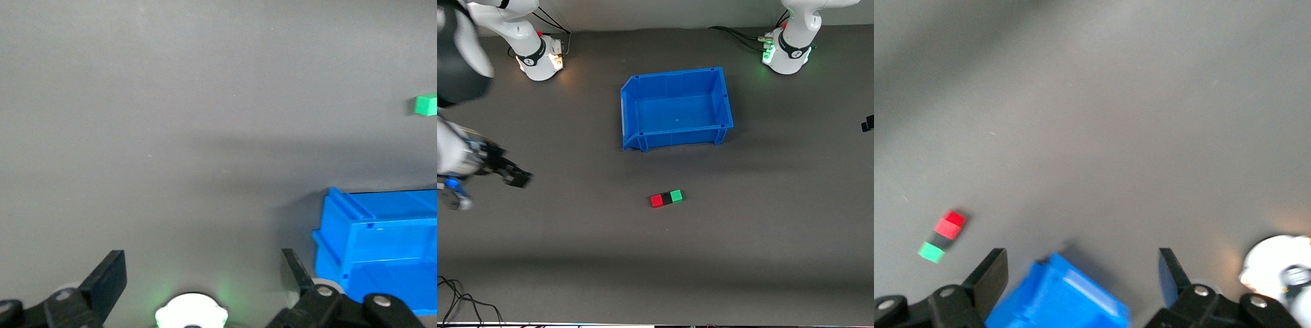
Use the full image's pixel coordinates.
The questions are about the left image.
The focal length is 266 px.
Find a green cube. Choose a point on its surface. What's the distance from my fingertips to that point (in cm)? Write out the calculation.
Where the fingertips would meet: pixel (204, 267), depth ≈ 16.4 cm
Green cube: pixel (426, 104), depth ≈ 53.2 cm
Ahead = object depth - fingertip depth = 53.2 - 16.4 = 36.8 cm
Right of the fingertips ≈ 42.8 cm
Down from the fingertips ≈ -18.8 cm
Total distance = √(ahead² + right² + down²) = √(36.8² + 42.8² + (-18.8)²) = 59.5 cm
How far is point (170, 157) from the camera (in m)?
0.558
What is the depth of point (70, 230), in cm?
60.2
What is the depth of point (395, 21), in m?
0.494
